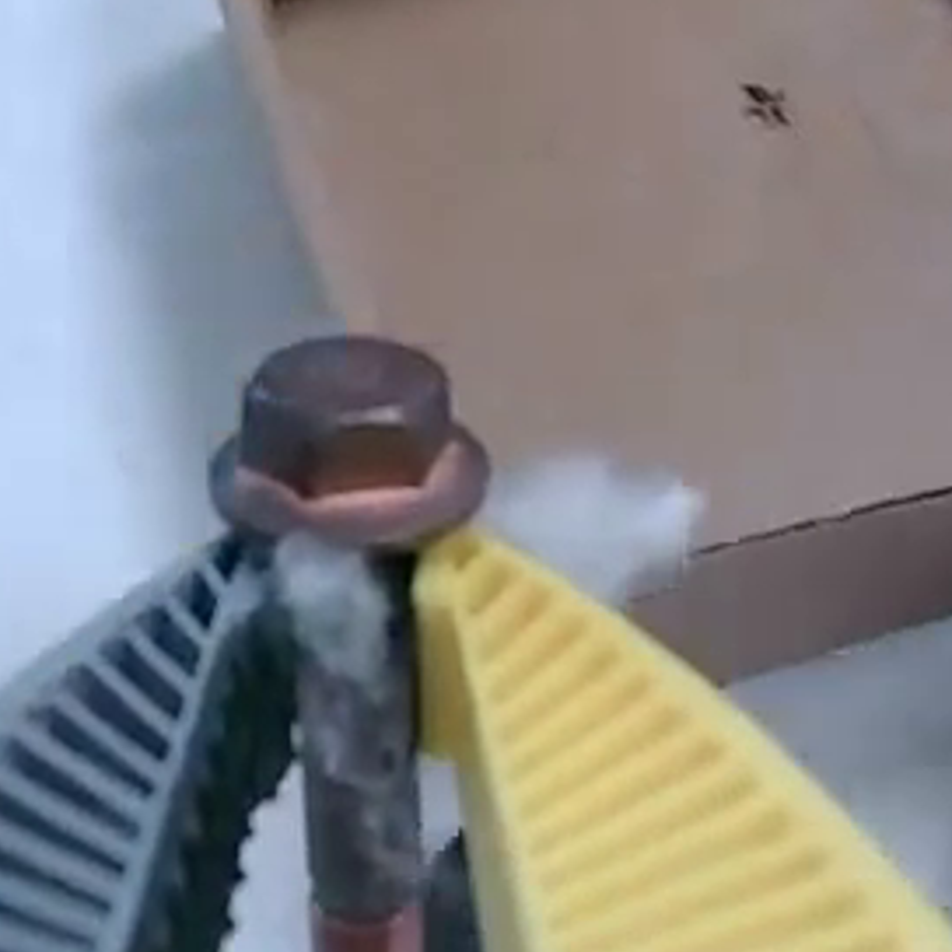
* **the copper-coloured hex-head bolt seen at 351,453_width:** 0.019 m.
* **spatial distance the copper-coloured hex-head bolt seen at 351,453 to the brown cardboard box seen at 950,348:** 0.150 m.
